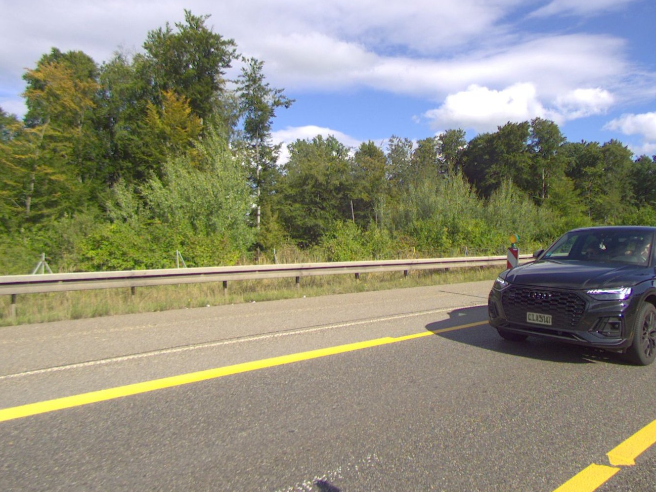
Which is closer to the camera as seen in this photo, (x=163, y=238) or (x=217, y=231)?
(x=163, y=238)

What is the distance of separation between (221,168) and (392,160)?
144 feet

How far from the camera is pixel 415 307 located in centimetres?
977

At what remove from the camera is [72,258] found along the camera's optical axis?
771 inches

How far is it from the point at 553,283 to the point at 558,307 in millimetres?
327

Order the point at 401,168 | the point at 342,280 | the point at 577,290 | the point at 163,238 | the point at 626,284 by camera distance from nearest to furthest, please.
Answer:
1. the point at 626,284
2. the point at 577,290
3. the point at 342,280
4. the point at 163,238
5. the point at 401,168

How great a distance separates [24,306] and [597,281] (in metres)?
9.88

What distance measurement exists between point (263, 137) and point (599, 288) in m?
63.4

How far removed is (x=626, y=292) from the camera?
5.28 metres

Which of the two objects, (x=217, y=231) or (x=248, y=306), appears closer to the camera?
(x=248, y=306)

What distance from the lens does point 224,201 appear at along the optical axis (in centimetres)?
2950

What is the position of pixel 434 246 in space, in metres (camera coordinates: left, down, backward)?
(-6.77, 0.06, -30.95)

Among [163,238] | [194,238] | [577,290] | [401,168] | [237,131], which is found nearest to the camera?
[577,290]

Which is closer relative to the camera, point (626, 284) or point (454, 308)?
point (626, 284)

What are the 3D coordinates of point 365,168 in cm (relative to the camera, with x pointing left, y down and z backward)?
(-566, -1129, -7358)

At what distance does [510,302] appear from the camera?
20.8 feet

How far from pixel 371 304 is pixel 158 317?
13.6 ft

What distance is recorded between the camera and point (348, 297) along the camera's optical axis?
36.2ft

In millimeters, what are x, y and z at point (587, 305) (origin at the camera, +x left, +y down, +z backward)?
(-2967, 650, -5547)

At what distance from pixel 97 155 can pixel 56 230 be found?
3894 centimetres

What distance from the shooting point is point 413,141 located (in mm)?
70688

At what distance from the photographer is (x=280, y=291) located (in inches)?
449

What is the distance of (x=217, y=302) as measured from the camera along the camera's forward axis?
10247 mm
